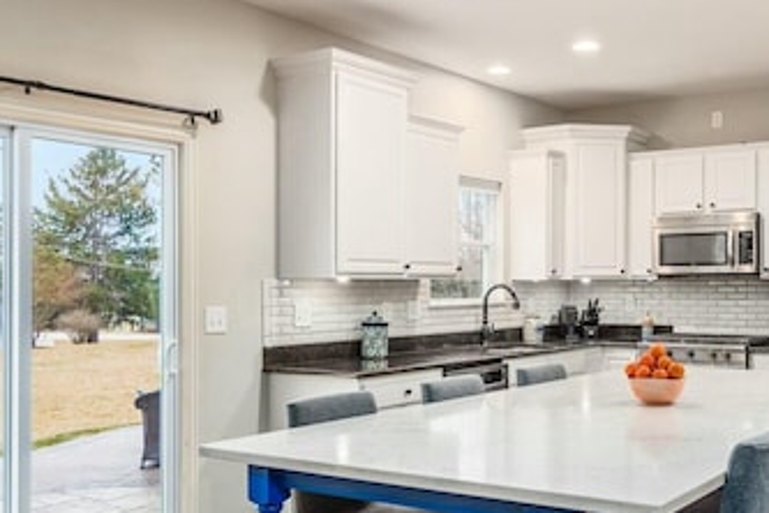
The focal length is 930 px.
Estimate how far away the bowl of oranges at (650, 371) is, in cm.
338.9
